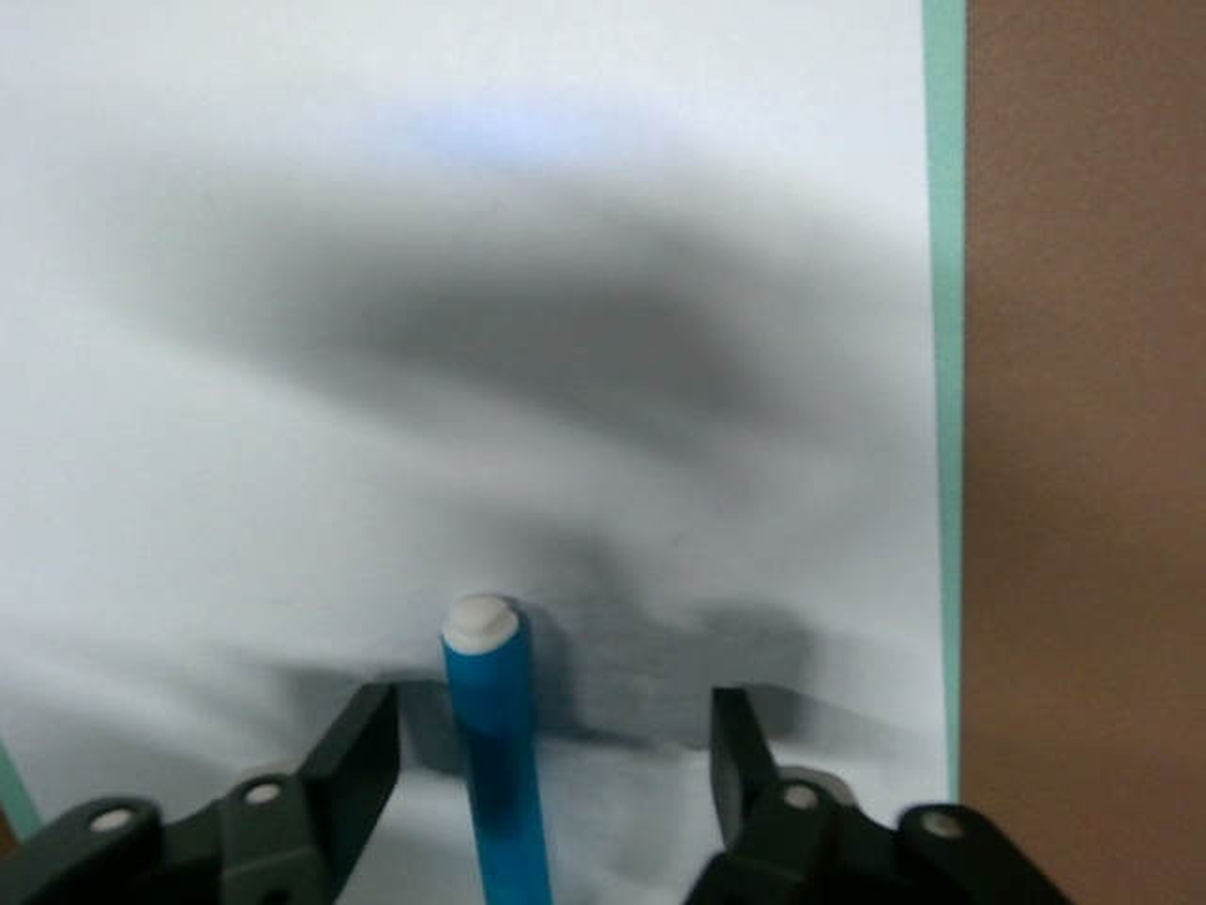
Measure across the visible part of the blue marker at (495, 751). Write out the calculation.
Physical size ≈ 1.4 cm
Opposite edges: (466, 754), (534, 748)
Size in pixels = sqrt((534 - 466)^2 + (754 - 748)^2) = 68 px
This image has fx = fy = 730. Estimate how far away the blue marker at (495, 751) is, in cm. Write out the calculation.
Depth = focal length * physical size / size in pixels = 730 * 1.4 / 68 = 15.0 cm
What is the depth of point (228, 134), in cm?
12.6
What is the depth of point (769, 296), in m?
0.134
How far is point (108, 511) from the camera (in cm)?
14.7
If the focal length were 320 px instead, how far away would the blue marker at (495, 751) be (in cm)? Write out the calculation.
Depth = focal length * physical size / size in pixels = 320 * 1.4 / 68 = 6.6 cm
